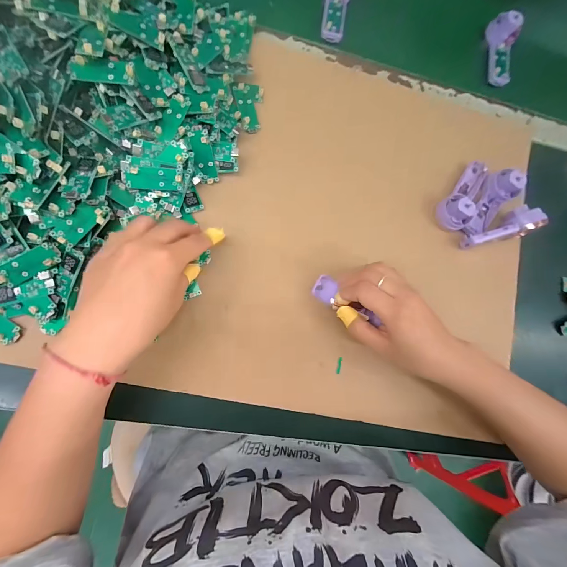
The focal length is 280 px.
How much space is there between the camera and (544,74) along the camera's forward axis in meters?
0.782

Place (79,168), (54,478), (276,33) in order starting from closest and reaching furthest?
(54,478) < (79,168) < (276,33)

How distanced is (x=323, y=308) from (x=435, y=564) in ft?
0.672

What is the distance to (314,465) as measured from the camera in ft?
0.969

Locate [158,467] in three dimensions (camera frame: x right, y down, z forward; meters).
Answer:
(-0.152, 0.225, 0.327)

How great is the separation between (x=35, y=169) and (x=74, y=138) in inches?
1.62

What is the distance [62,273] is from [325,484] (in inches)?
11.69

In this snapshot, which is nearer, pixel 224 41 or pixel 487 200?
pixel 224 41

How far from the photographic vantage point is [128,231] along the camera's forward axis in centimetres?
21.4

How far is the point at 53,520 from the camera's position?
19.4 centimetres

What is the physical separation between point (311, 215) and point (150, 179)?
0.170 metres

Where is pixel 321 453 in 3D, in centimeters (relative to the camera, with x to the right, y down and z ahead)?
(4.4, 19.8, 31.6)

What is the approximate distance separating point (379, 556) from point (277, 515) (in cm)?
7.4

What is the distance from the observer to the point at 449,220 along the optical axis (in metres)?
0.323

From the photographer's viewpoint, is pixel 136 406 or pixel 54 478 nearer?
pixel 54 478

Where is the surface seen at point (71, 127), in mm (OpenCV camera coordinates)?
(-179, -130, 231)

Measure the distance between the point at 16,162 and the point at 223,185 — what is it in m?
0.167

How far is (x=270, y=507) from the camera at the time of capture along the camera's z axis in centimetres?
20.8

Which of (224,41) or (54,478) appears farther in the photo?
(224,41)

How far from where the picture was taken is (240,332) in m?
0.287

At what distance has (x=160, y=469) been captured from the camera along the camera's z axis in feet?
1.066

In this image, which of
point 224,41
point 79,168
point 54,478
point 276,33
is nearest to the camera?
point 54,478

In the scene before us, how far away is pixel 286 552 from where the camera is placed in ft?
0.583
